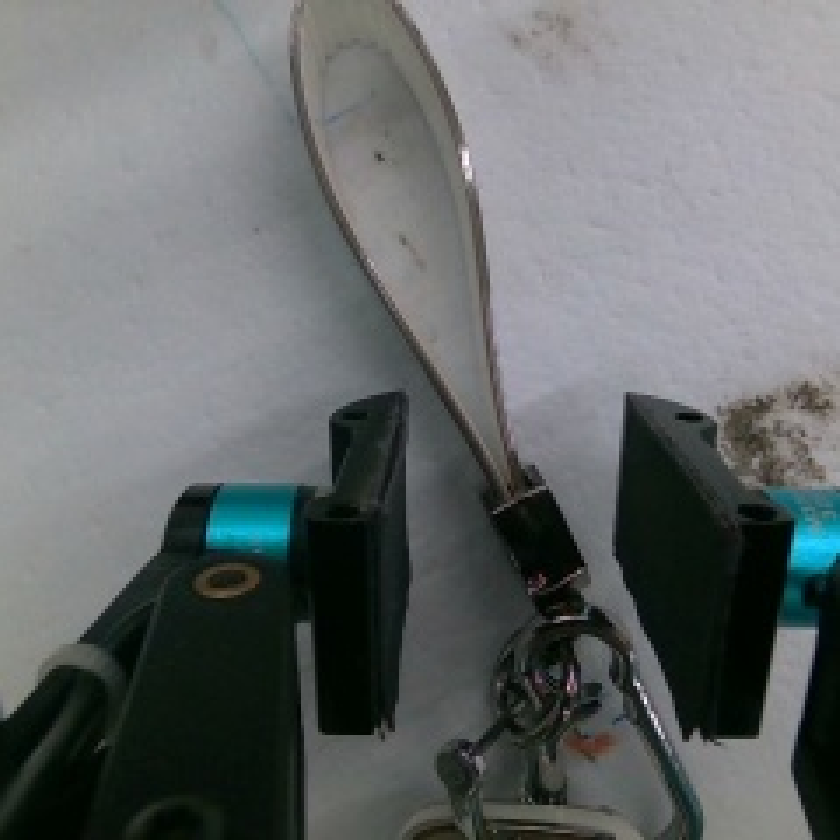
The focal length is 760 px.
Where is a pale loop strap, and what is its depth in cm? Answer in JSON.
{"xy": [425, 264], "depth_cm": 11.9}
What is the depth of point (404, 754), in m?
0.12
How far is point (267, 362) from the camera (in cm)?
11.8
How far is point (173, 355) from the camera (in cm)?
11.8
